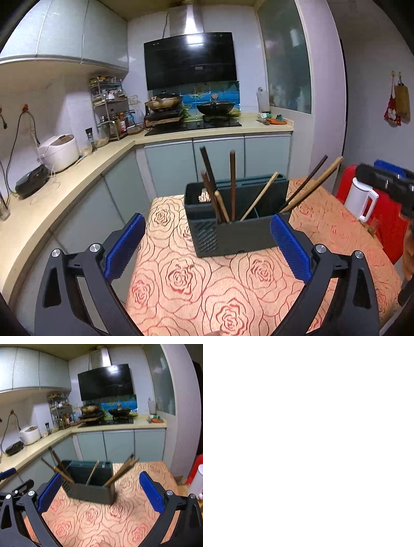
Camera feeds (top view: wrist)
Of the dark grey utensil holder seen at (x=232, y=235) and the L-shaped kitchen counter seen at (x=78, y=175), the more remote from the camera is the L-shaped kitchen counter.
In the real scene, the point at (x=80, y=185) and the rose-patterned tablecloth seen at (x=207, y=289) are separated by 0.613 meters, point to point.
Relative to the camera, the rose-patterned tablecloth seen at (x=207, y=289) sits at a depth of 0.257 meters.
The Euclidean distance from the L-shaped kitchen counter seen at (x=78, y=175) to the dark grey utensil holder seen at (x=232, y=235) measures 0.731 meters.
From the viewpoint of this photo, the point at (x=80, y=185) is 0.511 meters away.
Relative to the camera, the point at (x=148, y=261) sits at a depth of 0.327 meters.
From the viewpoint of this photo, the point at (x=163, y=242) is 0.386 meters away.
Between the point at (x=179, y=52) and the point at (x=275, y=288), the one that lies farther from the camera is the point at (x=179, y=52).
